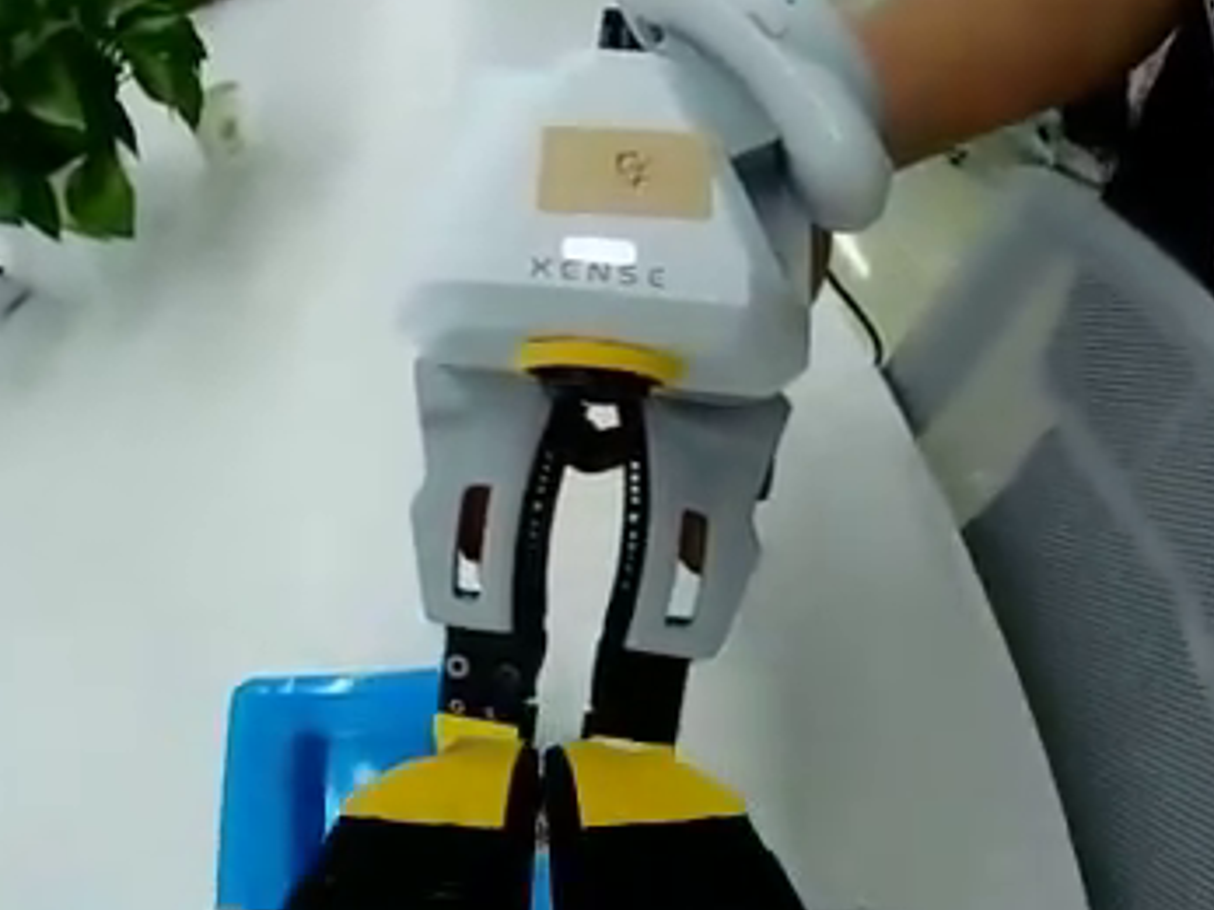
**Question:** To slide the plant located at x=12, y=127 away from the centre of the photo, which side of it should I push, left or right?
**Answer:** right

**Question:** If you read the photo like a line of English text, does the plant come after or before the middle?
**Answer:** before

